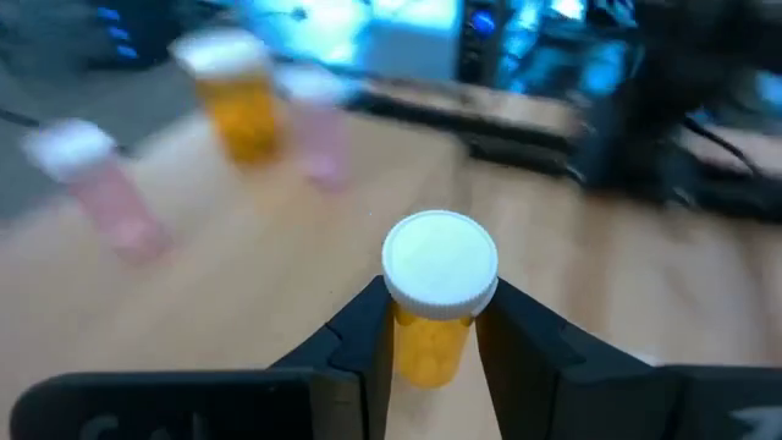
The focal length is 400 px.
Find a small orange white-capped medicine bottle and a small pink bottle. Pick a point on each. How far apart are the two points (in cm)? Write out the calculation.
Small orange white-capped medicine bottle: pixel (438, 245), depth ≈ 9.0 cm
Small pink bottle: pixel (69, 147), depth ≈ 16.0 cm
Offset across the image ≈ 14.7 cm
Depth offset = 16.0 - 9.0 = 7.0 cm
Total distance = sqrt(offset across the image^2 + depth offset^2) = sqrt(14.7^2 + 7.0^2) = 16.3 cm
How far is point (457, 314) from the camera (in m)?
0.08
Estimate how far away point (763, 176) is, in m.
0.42
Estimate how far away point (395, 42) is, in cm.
287.7
